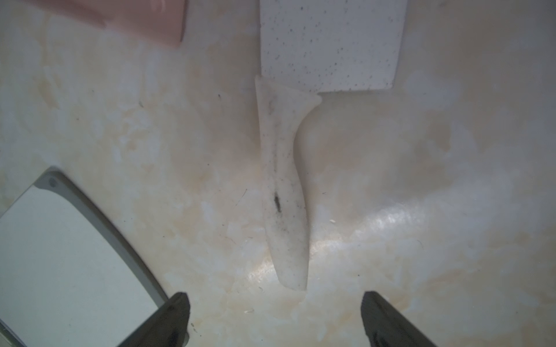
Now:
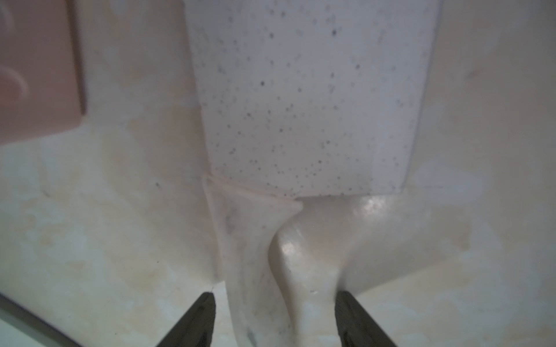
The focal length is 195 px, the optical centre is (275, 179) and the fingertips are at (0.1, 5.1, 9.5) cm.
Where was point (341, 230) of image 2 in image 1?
[349, 135]
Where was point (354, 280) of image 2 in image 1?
[358, 183]
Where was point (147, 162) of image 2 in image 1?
[215, 78]
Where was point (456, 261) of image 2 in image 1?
[441, 163]
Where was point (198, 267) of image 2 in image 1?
[237, 169]
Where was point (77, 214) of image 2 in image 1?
[158, 122]
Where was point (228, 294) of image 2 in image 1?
[263, 168]
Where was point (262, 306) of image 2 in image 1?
[287, 177]
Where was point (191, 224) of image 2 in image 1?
[238, 129]
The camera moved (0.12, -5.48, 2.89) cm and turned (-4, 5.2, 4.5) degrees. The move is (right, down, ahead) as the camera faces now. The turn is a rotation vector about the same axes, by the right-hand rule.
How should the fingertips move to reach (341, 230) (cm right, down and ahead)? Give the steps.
Same point in image 1: (349, 135)
Lens distortion: small
Without the rotation = (349, 135) rotated by (4, -5.2, -4.5) degrees = (326, 117)
Disparity in y = 117 - 230 = -113 px
Pixels from centre = 117 - 179 = -62 px
Depth = (focal length * move down - pixels from centre * move ahead) / disparity = (195 * (-5.48) - (-62) * 2.89) / (-113) = (-1068.6 - (-179.18)) / (-113) = -889.42 / (-113) = 7.9 cm
Right of the camera: about 2.7 cm
Down from the camera: about 1.9 cm
From the fingertips = (right, down, depth) - fingertips = (2.7, 1.9, 7.9) - (0.1, 5.1, 9.5) = (2.6, -3.2, -1.6) cm
Is that point where the fingertips would close? no
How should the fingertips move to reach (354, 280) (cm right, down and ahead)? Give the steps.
Same point in image 1: (358, 183)
Lens distortion: small
Without the rotation = (358, 183) rotated by (4, -5.2, -4.5) degrees = (338, 164)
Disparity in y = 164 - 280 = -116 px
Pixels from centre = 164 - 179 = -15 px
Depth = (focal length * move down - pixels from centre * move ahead) / disparity = (195 * (-5.48) - (-15) * 2.89) / (-116) = (-1068.6 - (-43.35)) / (-116) = -1025.25 / (-116) = 8.8 cm
Right of the camera: about 3.6 cm
Down from the camera: about 4.3 cm
From the fingertips = (right, down, depth) - fingertips = (3.6, 4.3, 8.8) - (0.1, 5.1, 9.5) = (3.5, -0.8, -0.7) cm
Is that point where the fingertips would close? maybe
